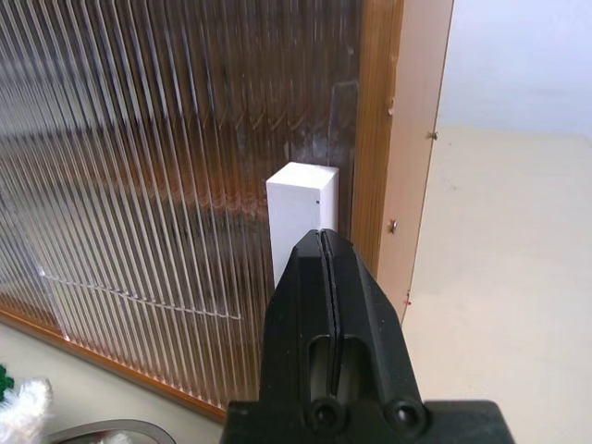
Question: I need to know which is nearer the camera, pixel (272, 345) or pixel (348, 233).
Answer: Pixel (272, 345)

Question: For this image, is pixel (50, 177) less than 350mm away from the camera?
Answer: Yep

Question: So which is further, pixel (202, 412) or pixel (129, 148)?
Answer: Pixel (202, 412)

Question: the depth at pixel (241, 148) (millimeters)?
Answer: 123mm

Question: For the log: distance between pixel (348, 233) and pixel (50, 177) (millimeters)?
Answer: 143mm

